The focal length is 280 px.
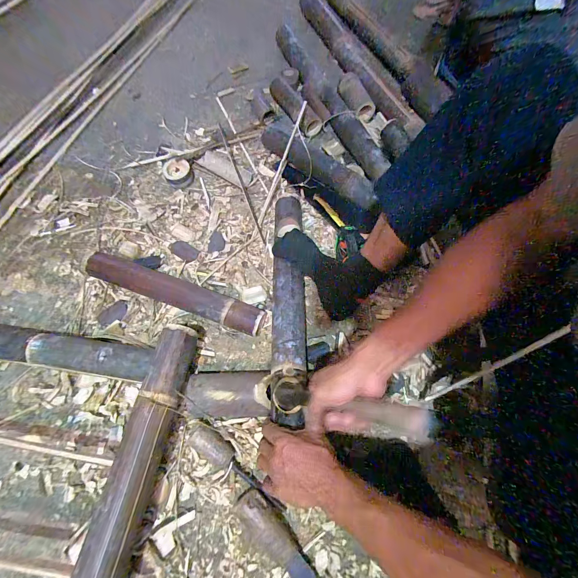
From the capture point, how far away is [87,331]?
1.953ft

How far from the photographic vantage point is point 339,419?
37.7 cm

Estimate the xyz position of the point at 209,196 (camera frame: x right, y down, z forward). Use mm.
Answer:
(-211, -246, 752)

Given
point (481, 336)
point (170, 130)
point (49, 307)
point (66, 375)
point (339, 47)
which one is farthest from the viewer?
point (339, 47)

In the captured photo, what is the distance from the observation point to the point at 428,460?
0.340 m

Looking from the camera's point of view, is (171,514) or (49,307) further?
(49,307)

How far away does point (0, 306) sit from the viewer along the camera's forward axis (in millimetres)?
608

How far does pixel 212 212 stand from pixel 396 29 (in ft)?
2.644

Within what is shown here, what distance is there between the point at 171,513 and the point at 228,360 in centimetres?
26.5

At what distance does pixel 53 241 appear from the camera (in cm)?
68.3

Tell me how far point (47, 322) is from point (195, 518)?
1.609ft

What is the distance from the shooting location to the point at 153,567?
44.6 centimetres

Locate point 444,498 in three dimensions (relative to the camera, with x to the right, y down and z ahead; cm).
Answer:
(16.8, 22.5, 30.5)

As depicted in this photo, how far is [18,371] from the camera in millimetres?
558

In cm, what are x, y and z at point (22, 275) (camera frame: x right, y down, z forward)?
(-60.6, -3.0, 64.4)

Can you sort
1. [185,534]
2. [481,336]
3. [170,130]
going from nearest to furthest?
[481,336] < [185,534] < [170,130]

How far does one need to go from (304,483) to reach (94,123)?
3.489 feet

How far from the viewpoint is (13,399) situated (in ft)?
1.762

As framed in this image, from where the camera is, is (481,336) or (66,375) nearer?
(481,336)

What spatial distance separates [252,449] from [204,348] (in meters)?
0.215

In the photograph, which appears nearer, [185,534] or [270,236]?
[185,534]

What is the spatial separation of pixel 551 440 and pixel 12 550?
762 millimetres

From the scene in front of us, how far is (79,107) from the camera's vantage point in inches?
33.66
